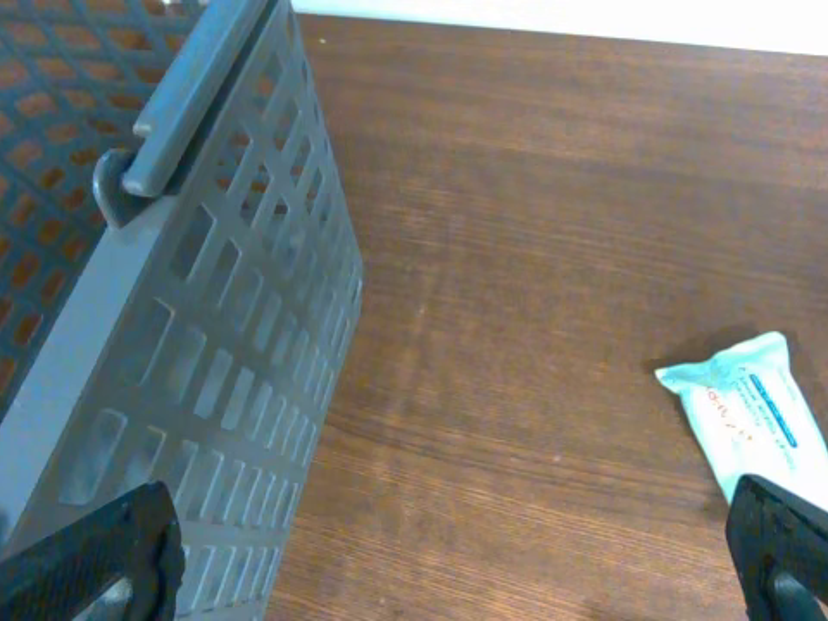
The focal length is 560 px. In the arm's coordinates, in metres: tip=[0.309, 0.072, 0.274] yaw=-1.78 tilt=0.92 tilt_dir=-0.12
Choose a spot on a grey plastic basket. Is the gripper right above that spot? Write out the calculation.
Grey plastic basket: pixel (173, 394)
Spot straight below the gripper: (509, 566)
Gap right in the picture ≈ -0.107 m
Gap up in the picture ≈ 0.048 m
Picture right, in the arm's axes = (cos(yaw), sin(yaw)) = (cos(-1.78), sin(-1.78)) = (-0.208, -0.978)
Picture up, in the arm's axes = (-sin(yaw), cos(yaw)) = (0.978, -0.208)
Move = gap right × picture right + gap up × picture up = -0.107 × (-0.208, -0.978) + 0.048 × (0.978, -0.208) = (0.069, 0.095) m
Goal = tip + move = (0.309, 0.072) + (0.069, 0.095) = (0.378, 0.167) m
Length of the move = √(0.069² + 0.095²) = 0.117 m
Lined up (within 0.02 m)? 0.117 ≥ 0.02, so no
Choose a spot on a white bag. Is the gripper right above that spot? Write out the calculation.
White bag: pixel (744, 404)
Spot straight below the gripper: (509, 566)
Gap right in the picture ≈ 0.150 m
Gap up in the picture ≈ 0.091 m
Picture right, in the arm's axes = (cos(yaw), sin(yaw)) = (cos(-1.78), sin(-1.78)) = (-0.208, -0.978)
Picture up, in the arm's axes = (-sin(yaw), cos(yaw)) = (0.978, -0.208)
Move = gap right × picture right + gap up × picture up = 0.150 × (-0.208, -0.978) + 0.091 × (0.978, -0.208) = (0.058, -0.166) m
Goal = tip + move = (0.309, 0.072) + (0.058, -0.166) = (0.367, -0.094) m
Length of the move = √(0.058² + (-0.166)²) = 0.176 m
Lined up (within 0.02 m)? 0.176 ≥ 0.02, so no
